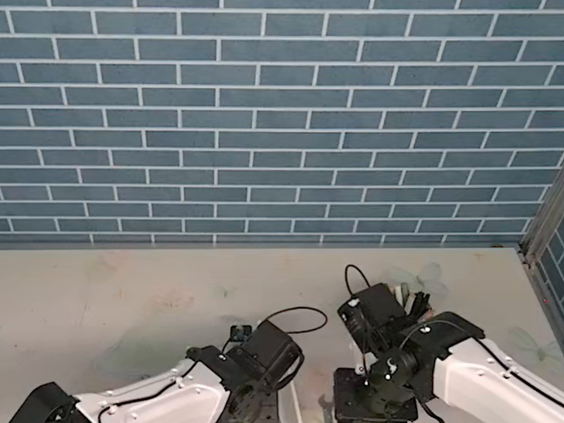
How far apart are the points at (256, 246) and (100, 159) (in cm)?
35.9
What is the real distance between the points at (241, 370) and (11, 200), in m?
0.678
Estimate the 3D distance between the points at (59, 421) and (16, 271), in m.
0.714
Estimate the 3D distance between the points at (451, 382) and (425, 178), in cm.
64.4
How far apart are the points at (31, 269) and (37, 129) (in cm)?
27.5
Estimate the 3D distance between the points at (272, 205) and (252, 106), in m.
0.218
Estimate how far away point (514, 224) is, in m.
1.244
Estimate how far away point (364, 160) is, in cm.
111.4
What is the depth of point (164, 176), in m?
1.140
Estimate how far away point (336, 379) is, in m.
0.791
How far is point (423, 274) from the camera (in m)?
1.206
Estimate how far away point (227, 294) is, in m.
1.164
